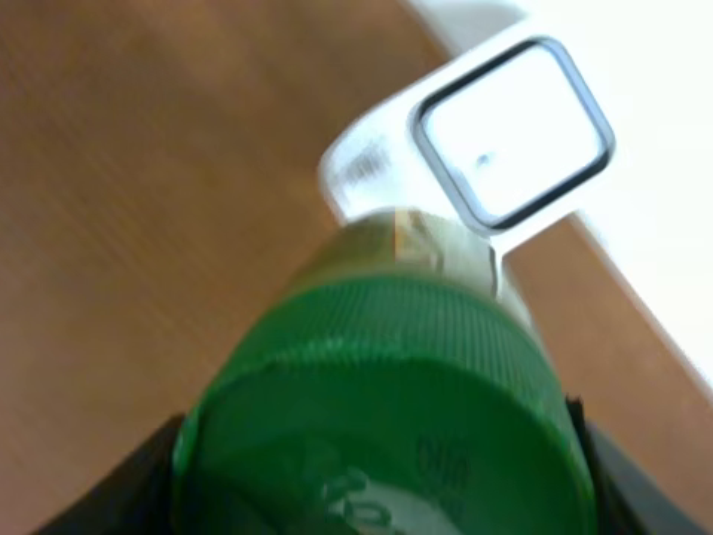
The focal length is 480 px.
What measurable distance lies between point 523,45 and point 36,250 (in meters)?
0.248

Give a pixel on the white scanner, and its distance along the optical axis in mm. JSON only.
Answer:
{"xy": [513, 135], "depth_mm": 229}

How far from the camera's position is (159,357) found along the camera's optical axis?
0.233 meters

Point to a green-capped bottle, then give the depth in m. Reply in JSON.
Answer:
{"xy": [386, 416], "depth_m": 0.069}

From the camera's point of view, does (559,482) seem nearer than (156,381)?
Yes

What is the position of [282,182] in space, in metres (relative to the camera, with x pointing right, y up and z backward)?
(-0.040, 0.047, -0.267)

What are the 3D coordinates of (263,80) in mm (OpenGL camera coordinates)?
(-52, 105, -273)

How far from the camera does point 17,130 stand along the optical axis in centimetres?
22.9

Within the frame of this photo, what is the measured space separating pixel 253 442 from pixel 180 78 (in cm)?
23.8

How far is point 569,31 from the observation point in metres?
0.230

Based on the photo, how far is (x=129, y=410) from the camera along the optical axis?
0.225m

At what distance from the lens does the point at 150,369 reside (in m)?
0.230

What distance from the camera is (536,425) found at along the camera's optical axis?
0.223 ft

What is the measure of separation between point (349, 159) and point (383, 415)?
0.197m

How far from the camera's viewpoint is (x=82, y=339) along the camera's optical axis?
0.733ft

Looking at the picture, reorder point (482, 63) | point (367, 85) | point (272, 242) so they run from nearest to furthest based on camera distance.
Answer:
point (482, 63), point (272, 242), point (367, 85)

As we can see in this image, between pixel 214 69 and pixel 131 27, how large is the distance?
0.150ft

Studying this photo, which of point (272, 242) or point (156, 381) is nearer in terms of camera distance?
point (156, 381)

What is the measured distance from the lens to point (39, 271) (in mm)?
222
